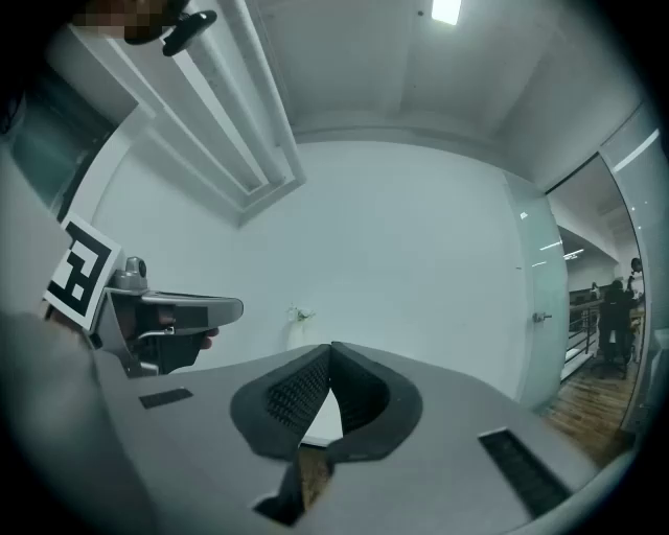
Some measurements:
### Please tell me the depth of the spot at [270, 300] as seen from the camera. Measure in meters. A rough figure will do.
1.01

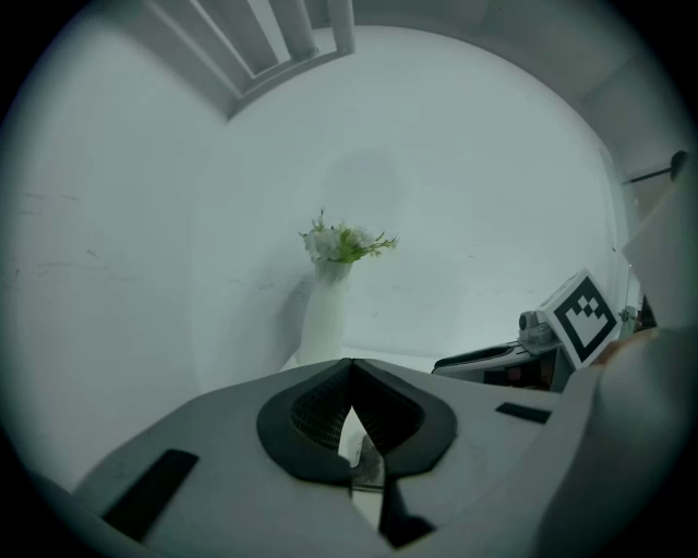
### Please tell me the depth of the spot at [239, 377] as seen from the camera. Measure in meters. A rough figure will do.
0.50

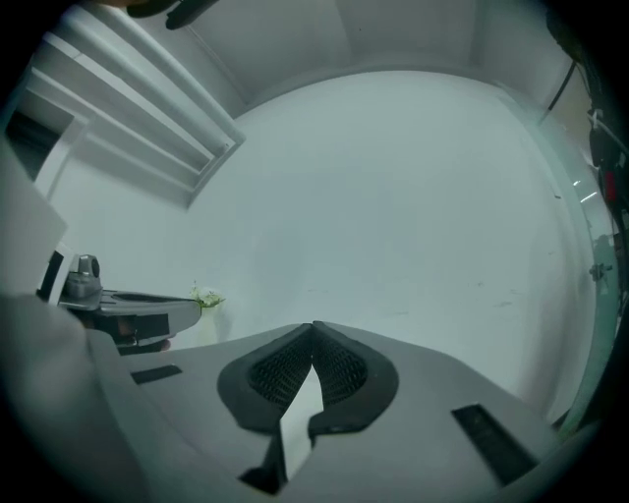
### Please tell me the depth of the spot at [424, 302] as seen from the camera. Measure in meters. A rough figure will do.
0.36

